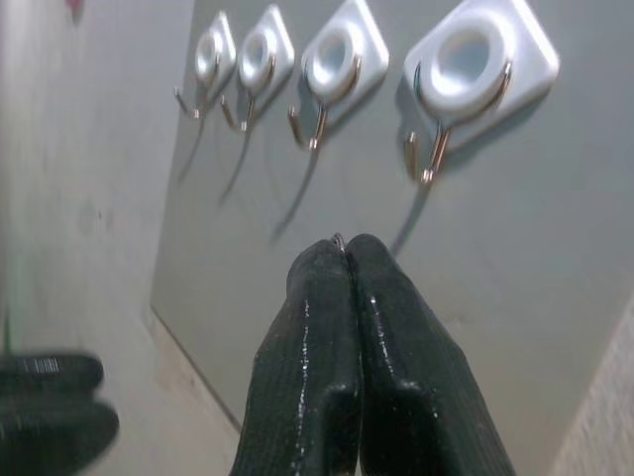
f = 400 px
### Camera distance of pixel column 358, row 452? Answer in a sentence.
Pixel column 358, row 452 is at a depth of 0.062 meters.

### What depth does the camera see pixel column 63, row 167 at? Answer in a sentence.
Pixel column 63, row 167 sits 0.590 meters from the camera.

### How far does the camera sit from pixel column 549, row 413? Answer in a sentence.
Pixel column 549, row 413 appears at a camera distance of 0.110 meters.

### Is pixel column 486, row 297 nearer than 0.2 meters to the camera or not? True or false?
true

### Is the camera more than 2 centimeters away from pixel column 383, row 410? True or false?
true

